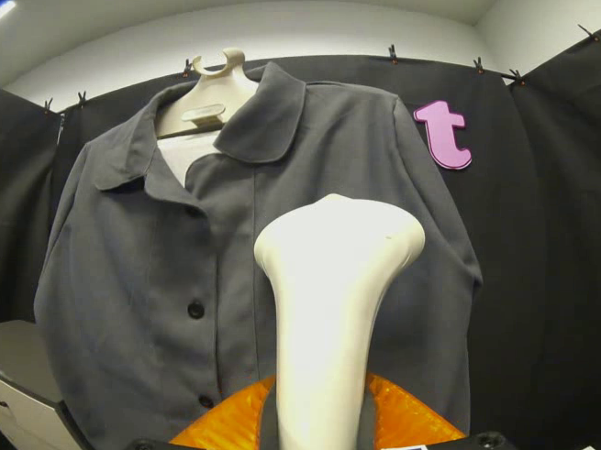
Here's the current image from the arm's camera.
Please determine how far apart the steamer seen at (x=324, y=349) and the buttons seen at (x=195, y=309) are. [centimeters] -> 15.0
How much distance lies between the shirt seen at (x=237, y=276) and point (x=244, y=89), point to point (centimeters)? -> 23.2
Report the depth value at the steamer seen at (x=324, y=349). [centimeters] -> 10.7
How distant is point (x=130, y=112) from point (x=354, y=145) (centimeters)? -> 112.6
From this vantage point, how far off is the shirt seen at (x=237, y=276) (centimeters)? -> 22.6
Of point (x=354, y=145) and point (x=272, y=340), which has the smaller depth? -> point (x=272, y=340)
Could you check which is nearer to the camera, the buttons seen at (x=195, y=309) or point (x=430, y=280)? -> point (x=430, y=280)
Does the camera see point (x=490, y=286) at a greater distance than point (x=244, y=89)? -> yes
